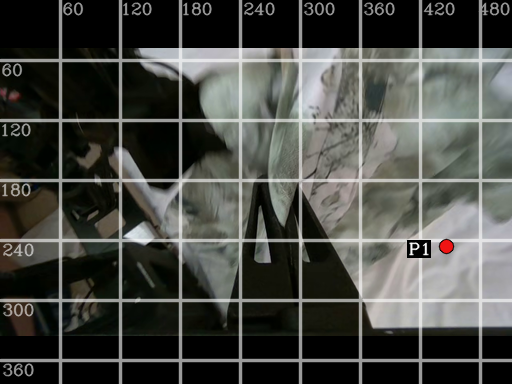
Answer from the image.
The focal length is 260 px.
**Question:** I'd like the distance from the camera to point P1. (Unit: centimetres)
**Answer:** approx. 40.5 centimeters

